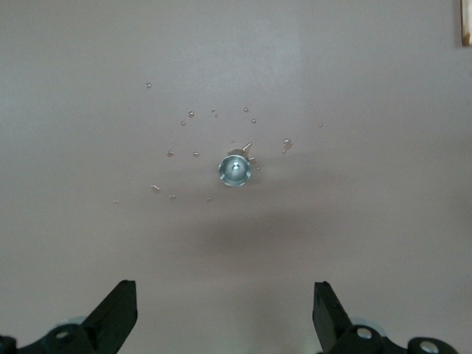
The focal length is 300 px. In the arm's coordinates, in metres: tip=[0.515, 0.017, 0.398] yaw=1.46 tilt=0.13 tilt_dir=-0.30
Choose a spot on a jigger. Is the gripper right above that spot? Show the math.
Jigger: at (236, 171)
Where the gripper would land: (243, 170)
Offset right in the picture ~ -0.011 m
Offset up in the picture ~ 0.000 m
Picture right, in the arm's axes = (cos(yaw), sin(yaw)) = (cos(1.46), sin(1.46)) = (0.111, 0.994)
Picture up, in the arm's axes = (-sin(yaw), cos(yaw)) = (-0.994, 0.111)
Move = offset right * picture right + offset up * picture up = -0.011 * (0.111, 0.994) + 0.000 * (-0.994, 0.111) = (-0.001, -0.011) m
Target = tip + move = (0.515, 0.017) + (-0.001, -0.011) = (0.514, 0.006) m
Length of the move = sqrt((-0.001)**2 + (-0.011)**2) = 0.011 m
Lined up (within 0.02 m)? 0.011 < 0.02, so yes
